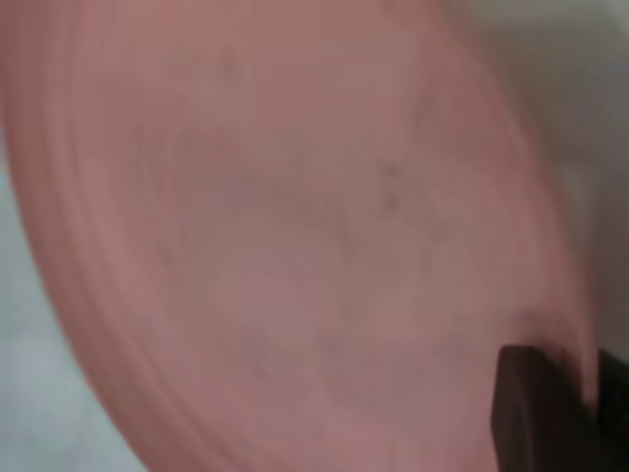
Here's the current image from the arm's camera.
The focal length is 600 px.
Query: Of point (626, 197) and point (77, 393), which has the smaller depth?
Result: point (626, 197)
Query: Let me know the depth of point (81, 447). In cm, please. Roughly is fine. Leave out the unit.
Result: 36
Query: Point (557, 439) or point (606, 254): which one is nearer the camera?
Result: point (557, 439)
